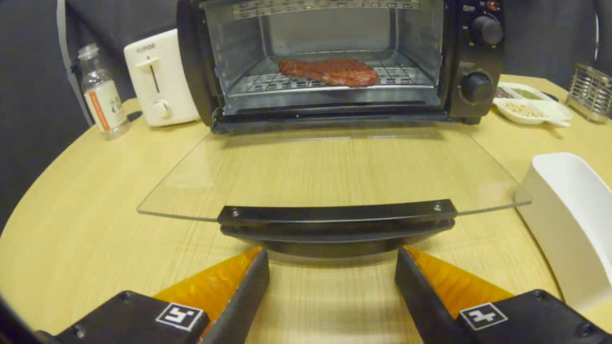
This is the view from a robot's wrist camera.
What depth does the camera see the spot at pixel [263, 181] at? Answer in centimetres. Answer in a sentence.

In camera coordinates, the spot at pixel [263, 181] has a depth of 23.6 centimetres.

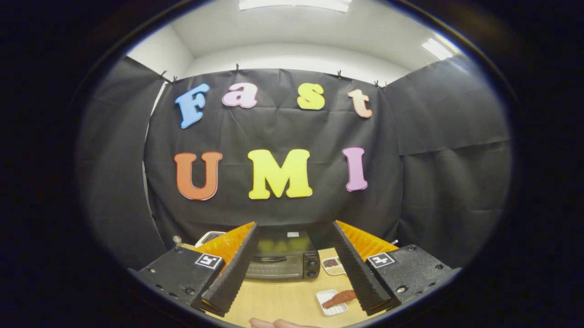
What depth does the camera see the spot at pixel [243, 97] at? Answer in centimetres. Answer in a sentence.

In camera coordinates, the spot at pixel [243, 97] has a depth of 79.9 centimetres.

